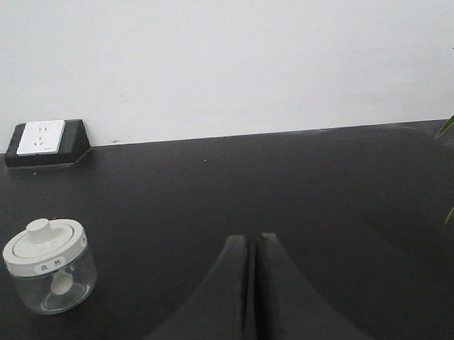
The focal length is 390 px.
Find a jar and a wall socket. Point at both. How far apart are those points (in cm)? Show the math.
Jar: at (49, 263), depth: about 39.2 cm
Wall socket: at (41, 139), depth: about 83.2 cm
Offset in the image plane: about 29.0 cm
Depth offset = 83.2 - 39.2 = 44.0 cm
Distance = sqrt(offset in the image plane^2 + depth offset^2) = sqrt(29.0^2 + 44.0^2) = 52.7 cm
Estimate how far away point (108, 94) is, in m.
0.849
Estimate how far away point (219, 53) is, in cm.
81.1
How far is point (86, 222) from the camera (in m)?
0.601
